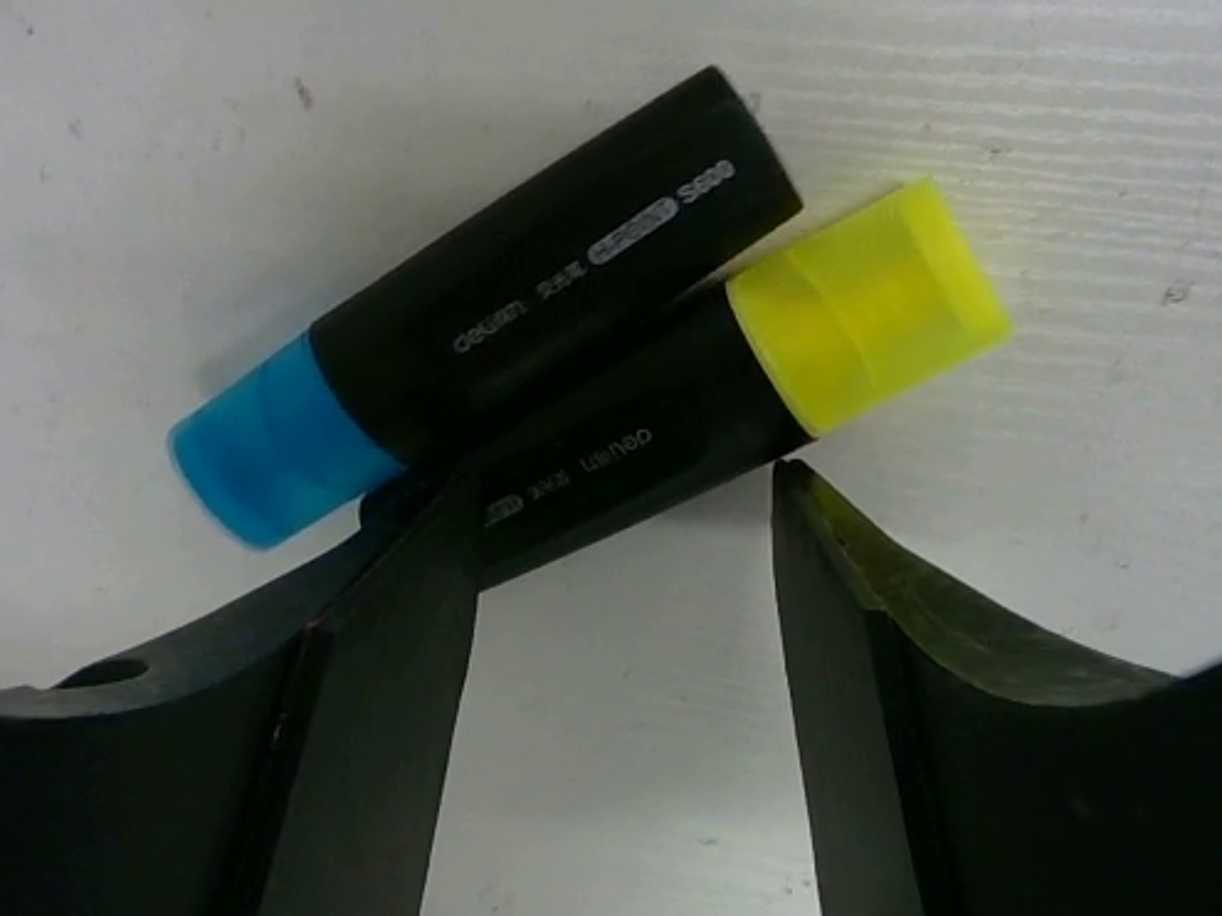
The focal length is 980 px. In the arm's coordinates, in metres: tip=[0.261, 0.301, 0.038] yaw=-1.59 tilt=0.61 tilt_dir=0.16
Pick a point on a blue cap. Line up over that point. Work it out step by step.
Blue cap: pixel (282, 445)
Going straight down, the gripper lands at: (627, 483)
Gap right in the picture ≈ -0.052 m
Gap up in the picture ≈ 0.006 m
Picture right, in the arm's axes = (cos(yaw), sin(yaw)) = (cos(-1.59), sin(-1.59)) = (-0.019, -1.000)
Picture up, in the arm's axes = (-sin(yaw), cos(yaw)) = (1.000, -0.019)
Move = gap right · picture right + gap up · picture up = -0.052 · (-0.019, -1.000) + 0.006 · (1.000, -0.019) = (0.007, 0.052) m
New position = tip + move = (0.261, 0.301) + (0.007, 0.052) = (0.268, 0.353) m
Length of the move = √(0.007² + 0.052²) = 0.052 m
Lined up to begin with (within 0.02 m)? 0.052 ≥ 0.02, so no
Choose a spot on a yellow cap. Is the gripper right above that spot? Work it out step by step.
Yellow cap: pixel (855, 314)
Going straight down, the gripper lands at: (627, 483)
Gap right in the picture ≈ 0.033 m
Gap up in the picture ≈ 0.028 m
Picture right, in the arm's axes = (cos(yaw), sin(yaw)) = (cos(-1.59), sin(-1.59)) = (-0.019, -1.000)
Picture up, in the arm's axes = (-sin(yaw), cos(yaw)) = (1.000, -0.019)
Move = gap right · picture right + gap up · picture up = 0.033 · (-0.019, -1.000) + 0.028 · (1.000, -0.019) = (0.027, -0.034) m
New position = tip + move = (0.261, 0.301) + (0.027, -0.034) = (0.288, 0.267) m
Length of the move = √(0.027² + (-0.034)²) = 0.043 m
Lined up (within 0.02 m)? 0.043 ≥ 0.02, so no
